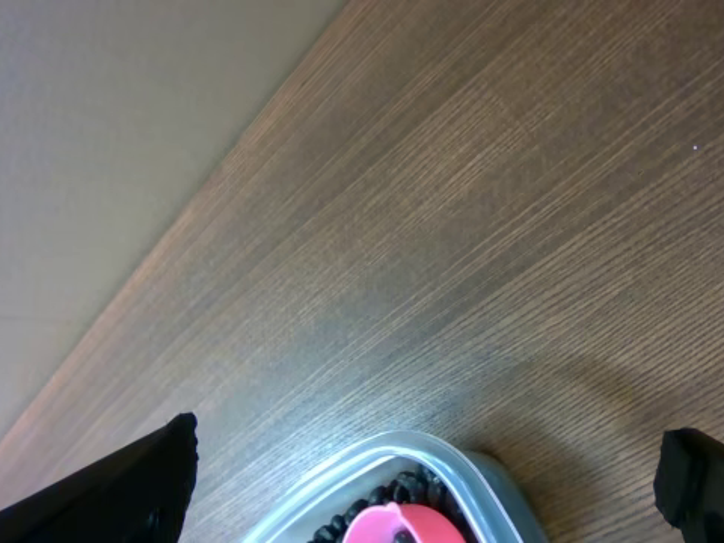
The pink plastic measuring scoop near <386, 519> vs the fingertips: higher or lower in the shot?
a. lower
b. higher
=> a
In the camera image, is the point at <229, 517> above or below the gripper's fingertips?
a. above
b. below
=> b
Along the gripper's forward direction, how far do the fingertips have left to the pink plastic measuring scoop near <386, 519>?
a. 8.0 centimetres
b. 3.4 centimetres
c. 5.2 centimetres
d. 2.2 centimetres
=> a
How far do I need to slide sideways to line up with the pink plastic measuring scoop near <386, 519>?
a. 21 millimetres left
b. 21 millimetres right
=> a
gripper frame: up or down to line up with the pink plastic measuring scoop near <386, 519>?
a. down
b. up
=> a
